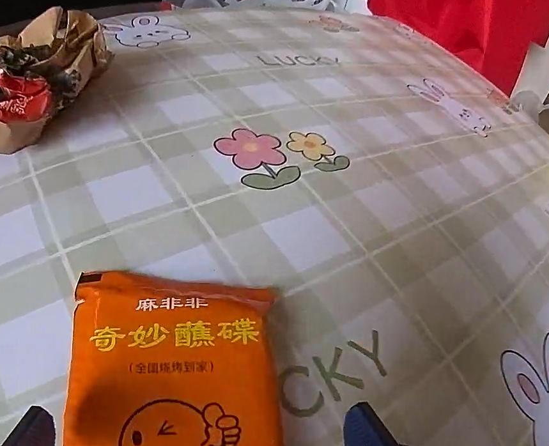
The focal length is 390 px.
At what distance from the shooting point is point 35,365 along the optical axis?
0.116 m

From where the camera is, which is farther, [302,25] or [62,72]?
[302,25]

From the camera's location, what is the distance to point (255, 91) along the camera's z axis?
0.284m

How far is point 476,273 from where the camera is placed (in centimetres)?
20.8

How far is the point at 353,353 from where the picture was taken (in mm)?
153

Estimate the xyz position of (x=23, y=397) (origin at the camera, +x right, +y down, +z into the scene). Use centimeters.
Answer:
(-8.7, 5.9, 10.7)

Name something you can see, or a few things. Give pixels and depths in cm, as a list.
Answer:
- orange seasoning packet [177, 430]: 10.6 cm

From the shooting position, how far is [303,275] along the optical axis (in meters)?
0.174

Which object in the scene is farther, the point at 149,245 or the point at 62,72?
the point at 62,72

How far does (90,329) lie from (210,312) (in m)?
0.044

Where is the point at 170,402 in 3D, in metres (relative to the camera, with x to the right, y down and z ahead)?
(-0.032, 0.056, 0.111)

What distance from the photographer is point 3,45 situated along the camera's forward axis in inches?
7.46

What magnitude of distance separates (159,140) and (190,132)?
0.068ft

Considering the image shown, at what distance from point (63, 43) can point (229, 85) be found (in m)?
0.124

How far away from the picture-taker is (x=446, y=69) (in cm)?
47.9

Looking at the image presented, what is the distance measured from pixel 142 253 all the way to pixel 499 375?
0.182 metres

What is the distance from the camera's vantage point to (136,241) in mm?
165

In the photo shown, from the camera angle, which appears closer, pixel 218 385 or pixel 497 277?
pixel 218 385
